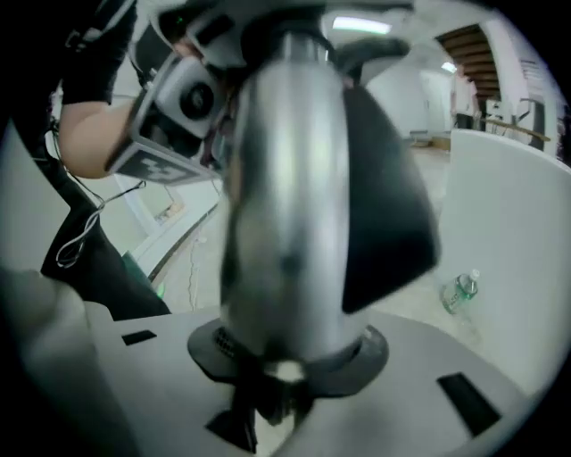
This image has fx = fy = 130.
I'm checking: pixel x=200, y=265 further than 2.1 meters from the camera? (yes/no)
No.
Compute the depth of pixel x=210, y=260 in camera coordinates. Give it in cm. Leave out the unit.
122.6
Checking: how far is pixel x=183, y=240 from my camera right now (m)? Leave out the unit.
2.001
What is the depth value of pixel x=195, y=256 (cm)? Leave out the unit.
139.7
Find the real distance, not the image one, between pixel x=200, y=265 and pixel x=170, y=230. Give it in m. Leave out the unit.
1.238
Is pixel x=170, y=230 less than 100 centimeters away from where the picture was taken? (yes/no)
No.
